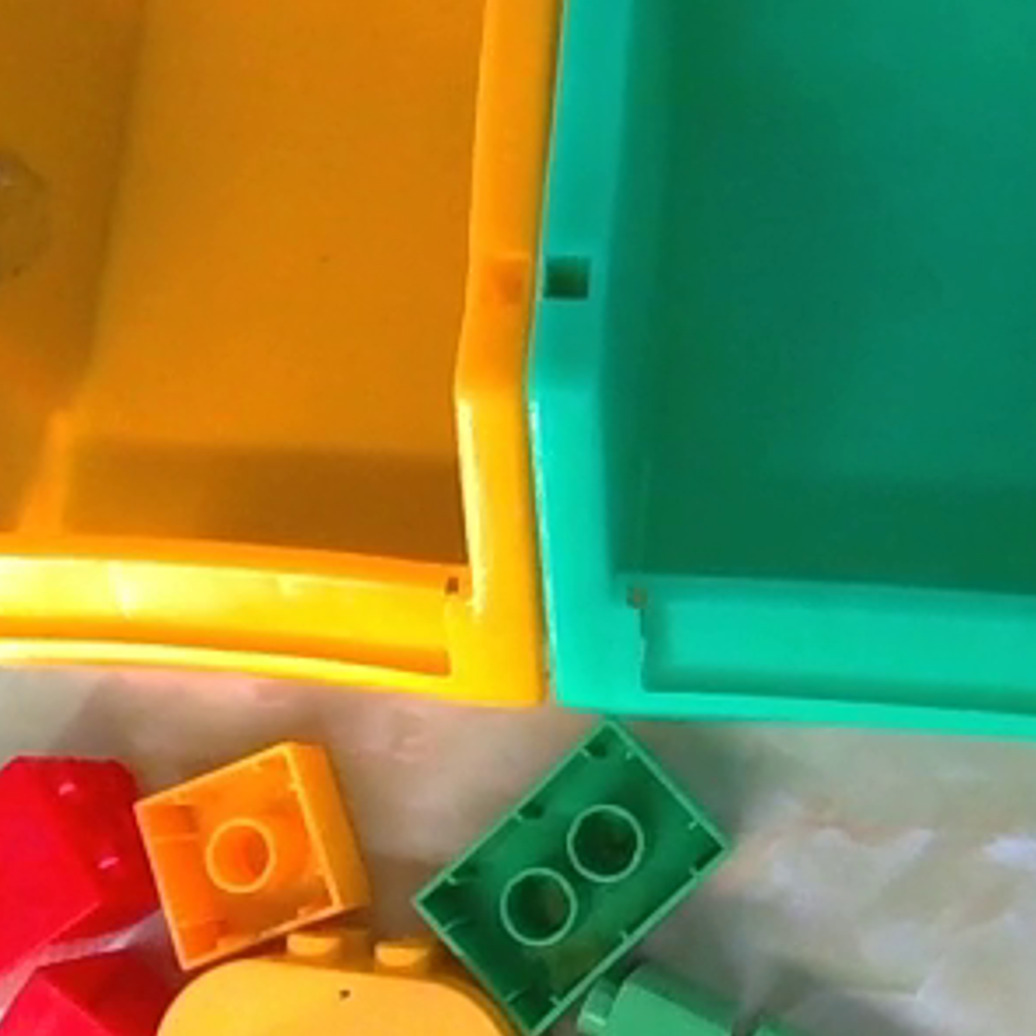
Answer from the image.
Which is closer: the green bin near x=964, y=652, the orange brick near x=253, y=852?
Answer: the green bin
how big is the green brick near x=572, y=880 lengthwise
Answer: approx. 47 millimeters
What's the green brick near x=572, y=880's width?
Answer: approx. 31 millimeters
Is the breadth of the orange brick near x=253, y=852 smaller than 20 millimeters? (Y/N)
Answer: N
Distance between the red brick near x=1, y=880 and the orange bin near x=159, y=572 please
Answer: approx. 64 millimeters
